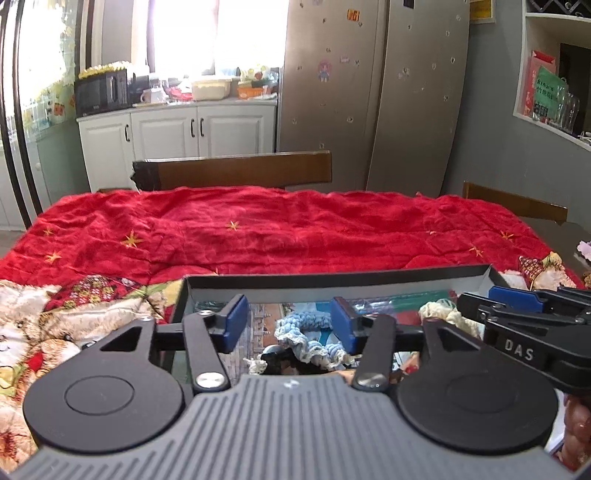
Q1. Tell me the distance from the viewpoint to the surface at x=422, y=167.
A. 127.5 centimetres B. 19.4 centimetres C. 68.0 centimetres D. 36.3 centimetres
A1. A

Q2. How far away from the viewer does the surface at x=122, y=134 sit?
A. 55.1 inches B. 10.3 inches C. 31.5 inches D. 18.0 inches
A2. A

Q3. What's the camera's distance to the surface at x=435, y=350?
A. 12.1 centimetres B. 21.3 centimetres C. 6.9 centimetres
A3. C

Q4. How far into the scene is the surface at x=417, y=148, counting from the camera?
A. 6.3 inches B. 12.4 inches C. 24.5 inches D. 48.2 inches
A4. D

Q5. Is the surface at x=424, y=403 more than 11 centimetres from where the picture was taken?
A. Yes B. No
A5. B

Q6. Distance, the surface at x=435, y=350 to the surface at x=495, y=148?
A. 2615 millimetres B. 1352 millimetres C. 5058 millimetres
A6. B

